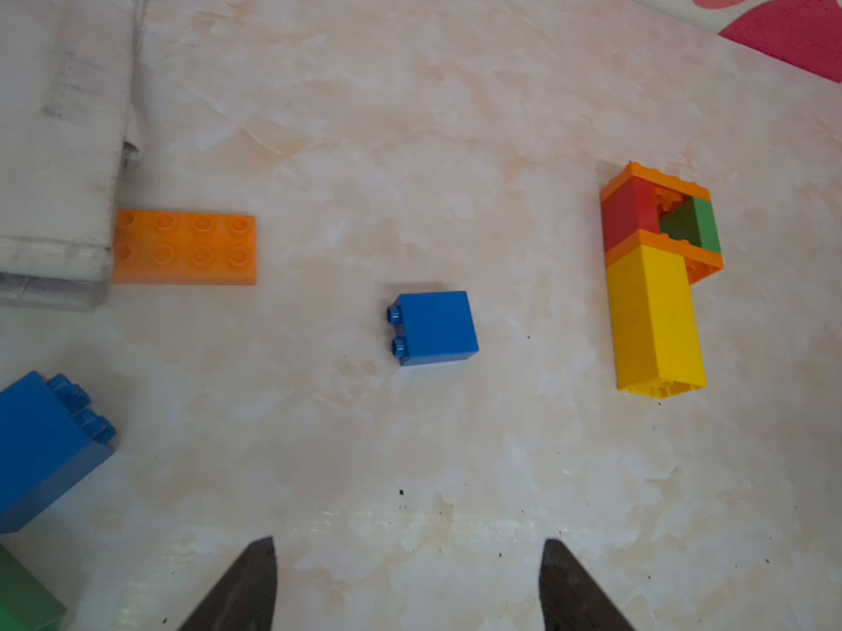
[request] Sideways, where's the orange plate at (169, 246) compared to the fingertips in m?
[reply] Estimate: 0.109 m to the left.
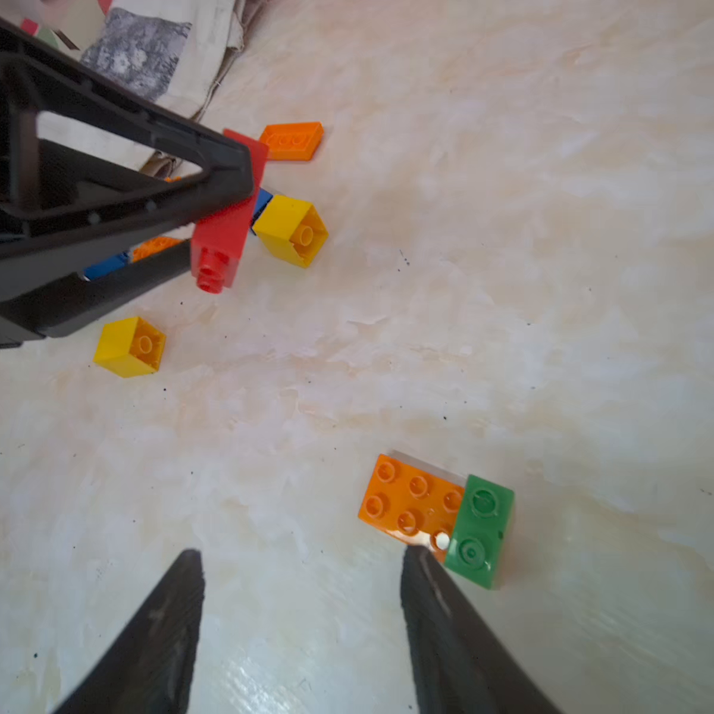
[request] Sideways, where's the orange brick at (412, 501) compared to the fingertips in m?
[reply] Estimate: 0.052 m to the right.
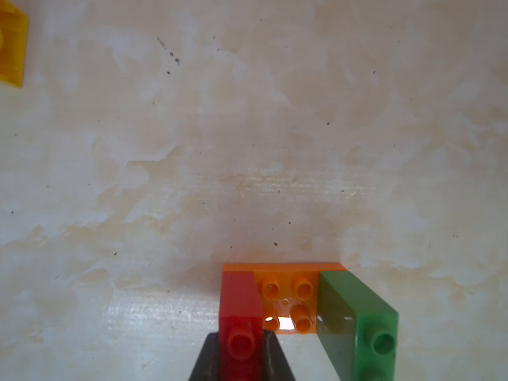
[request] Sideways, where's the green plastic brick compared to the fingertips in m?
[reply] Estimate: 0.043 m to the right.
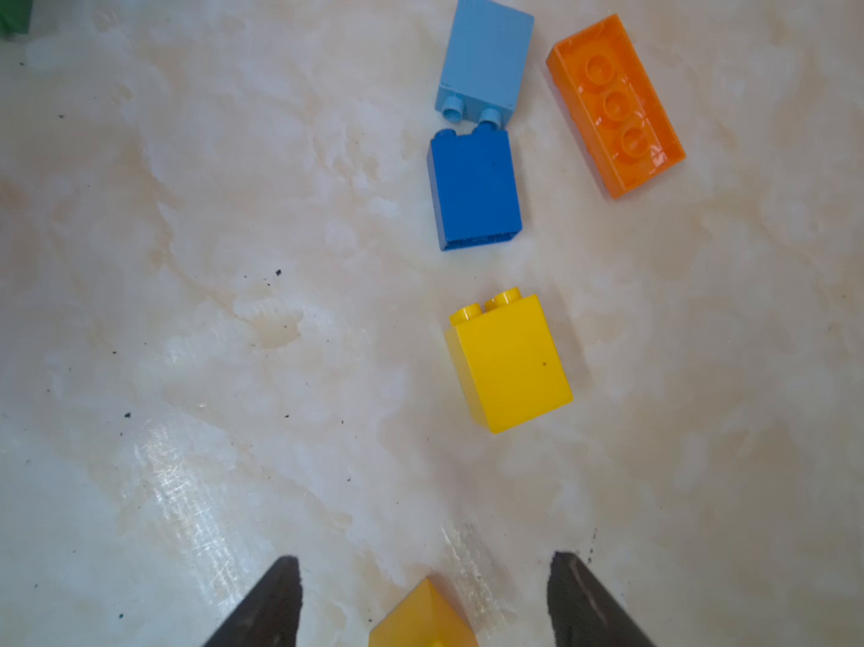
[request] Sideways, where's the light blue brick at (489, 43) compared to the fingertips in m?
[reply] Estimate: 0.026 m to the right.
